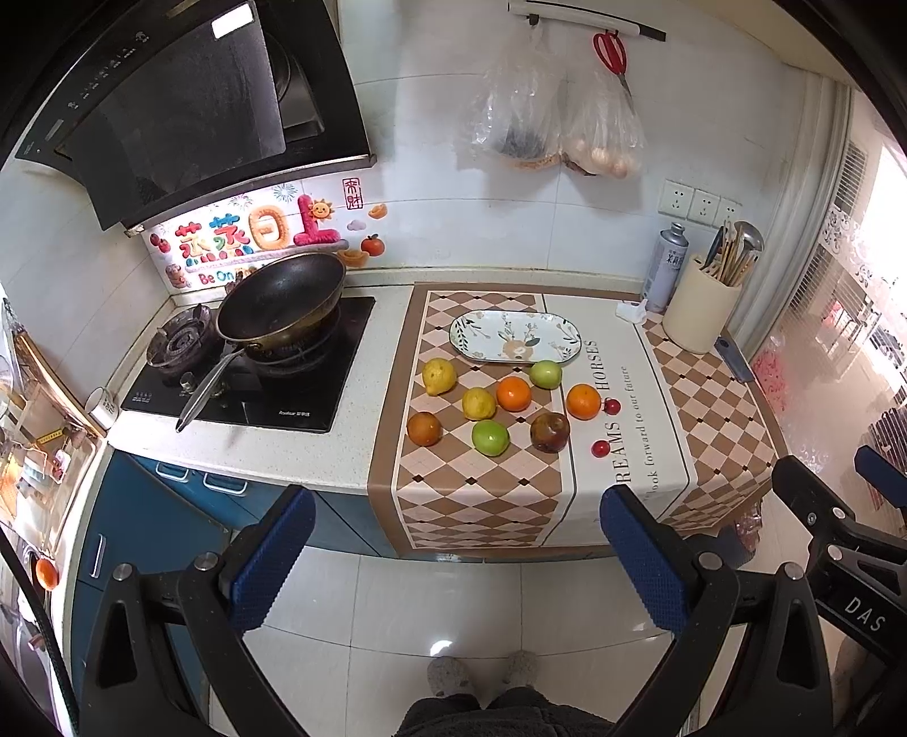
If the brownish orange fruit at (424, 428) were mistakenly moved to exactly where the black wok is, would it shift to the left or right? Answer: Left.
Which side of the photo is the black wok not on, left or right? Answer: Right.
